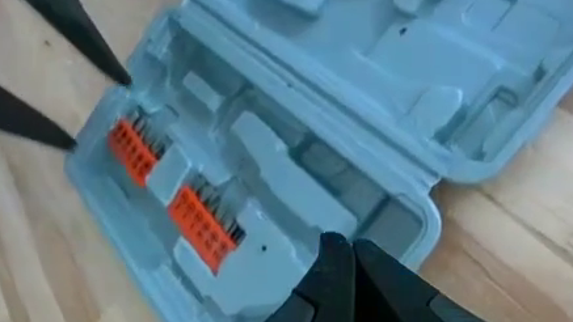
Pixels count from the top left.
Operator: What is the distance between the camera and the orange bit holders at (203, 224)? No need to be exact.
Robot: About 21cm.
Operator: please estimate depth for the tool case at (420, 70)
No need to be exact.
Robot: About 18cm.
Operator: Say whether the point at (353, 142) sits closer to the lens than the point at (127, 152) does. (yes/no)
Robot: Yes.
